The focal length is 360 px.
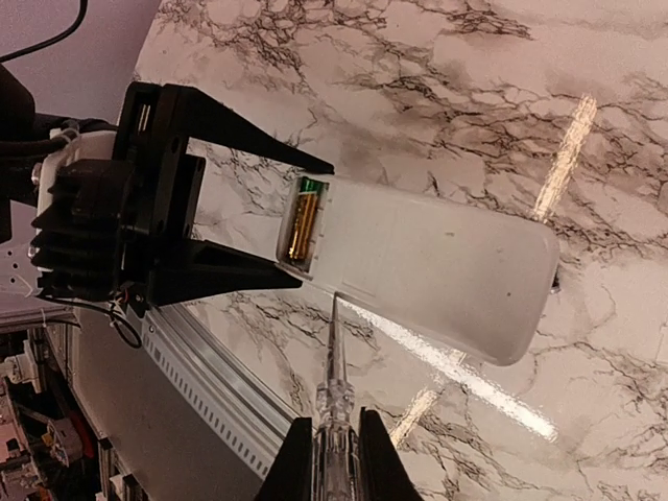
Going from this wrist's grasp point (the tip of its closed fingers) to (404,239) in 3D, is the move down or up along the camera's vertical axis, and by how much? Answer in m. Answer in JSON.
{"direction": "up", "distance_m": 0.055}

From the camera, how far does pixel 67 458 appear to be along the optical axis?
5.016ft

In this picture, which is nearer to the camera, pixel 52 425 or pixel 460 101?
pixel 460 101

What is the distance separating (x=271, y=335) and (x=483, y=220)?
0.863 ft

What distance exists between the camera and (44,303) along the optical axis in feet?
1.941

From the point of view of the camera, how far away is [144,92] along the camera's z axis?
0.135 meters

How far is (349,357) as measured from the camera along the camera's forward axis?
0.971 ft

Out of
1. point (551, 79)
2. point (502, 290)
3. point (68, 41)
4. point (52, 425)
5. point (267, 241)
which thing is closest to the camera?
point (502, 290)

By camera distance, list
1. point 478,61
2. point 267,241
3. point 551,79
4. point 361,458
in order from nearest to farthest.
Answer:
1. point 361,458
2. point 551,79
3. point 478,61
4. point 267,241

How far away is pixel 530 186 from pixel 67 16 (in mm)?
672

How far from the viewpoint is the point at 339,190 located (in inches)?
6.52

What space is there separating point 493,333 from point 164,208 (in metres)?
0.152

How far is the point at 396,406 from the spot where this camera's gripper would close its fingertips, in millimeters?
205

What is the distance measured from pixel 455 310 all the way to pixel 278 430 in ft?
0.967

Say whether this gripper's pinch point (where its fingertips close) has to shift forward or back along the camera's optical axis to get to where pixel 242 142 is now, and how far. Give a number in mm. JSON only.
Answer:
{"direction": "forward", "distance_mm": 63}

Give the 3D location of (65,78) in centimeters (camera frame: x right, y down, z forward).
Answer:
(-43.4, -28.1, 44.4)

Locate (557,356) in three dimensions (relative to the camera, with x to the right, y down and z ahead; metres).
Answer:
(0.161, 0.075, 0.207)

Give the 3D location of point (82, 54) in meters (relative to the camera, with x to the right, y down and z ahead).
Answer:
(-0.407, -0.324, 0.448)

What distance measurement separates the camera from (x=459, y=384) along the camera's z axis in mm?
246

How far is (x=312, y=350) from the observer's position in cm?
31.5

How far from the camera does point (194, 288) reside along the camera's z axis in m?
0.166

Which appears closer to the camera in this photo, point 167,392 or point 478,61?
point 478,61

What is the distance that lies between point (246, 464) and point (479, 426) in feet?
0.932

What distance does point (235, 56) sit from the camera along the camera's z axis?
0.355 meters

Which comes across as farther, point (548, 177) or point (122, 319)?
point (122, 319)

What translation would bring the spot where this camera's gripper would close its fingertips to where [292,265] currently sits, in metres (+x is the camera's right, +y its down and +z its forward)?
(-0.019, -0.042, 0.088)

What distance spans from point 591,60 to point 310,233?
23.0 centimetres
